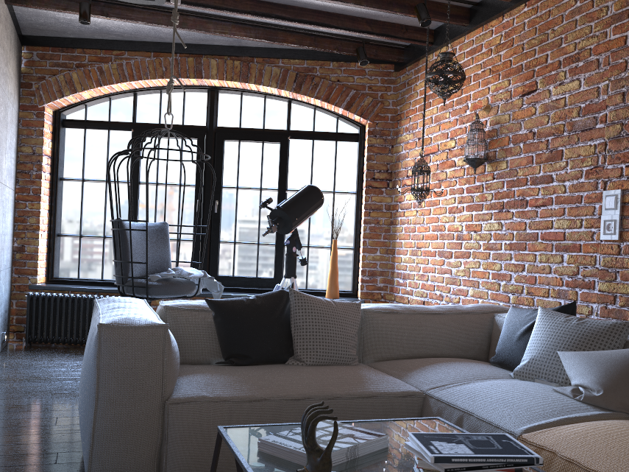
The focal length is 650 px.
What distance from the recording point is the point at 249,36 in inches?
206

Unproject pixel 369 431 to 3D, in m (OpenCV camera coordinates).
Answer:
(0.16, 0.56, 1.87)

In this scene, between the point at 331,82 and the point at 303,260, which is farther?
the point at 331,82

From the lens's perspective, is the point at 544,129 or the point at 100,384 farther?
the point at 544,129

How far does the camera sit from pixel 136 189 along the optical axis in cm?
609

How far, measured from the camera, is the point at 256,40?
208 inches

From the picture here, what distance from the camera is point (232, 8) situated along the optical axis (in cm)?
467

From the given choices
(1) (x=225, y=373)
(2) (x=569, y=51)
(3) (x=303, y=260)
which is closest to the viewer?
(1) (x=225, y=373)

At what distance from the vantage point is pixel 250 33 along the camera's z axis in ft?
17.2

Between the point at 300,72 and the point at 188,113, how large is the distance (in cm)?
3879

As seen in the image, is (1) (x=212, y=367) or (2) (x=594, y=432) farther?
(1) (x=212, y=367)

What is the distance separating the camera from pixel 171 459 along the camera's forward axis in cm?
245

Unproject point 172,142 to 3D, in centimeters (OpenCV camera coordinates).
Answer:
(-935, -615, 4304)

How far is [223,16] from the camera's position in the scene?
510 cm

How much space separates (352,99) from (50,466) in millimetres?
4110

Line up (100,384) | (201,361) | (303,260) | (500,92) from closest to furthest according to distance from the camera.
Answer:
1. (100,384)
2. (201,361)
3. (500,92)
4. (303,260)

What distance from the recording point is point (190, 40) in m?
5.74

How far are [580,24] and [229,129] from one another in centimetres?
335

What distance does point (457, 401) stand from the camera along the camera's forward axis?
8.65 ft

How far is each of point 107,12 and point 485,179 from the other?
302 cm

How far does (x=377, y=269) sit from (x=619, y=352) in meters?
3.35

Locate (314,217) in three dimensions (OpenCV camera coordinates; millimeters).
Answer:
(-4, -1227, 43764)

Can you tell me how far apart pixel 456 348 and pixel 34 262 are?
3969mm
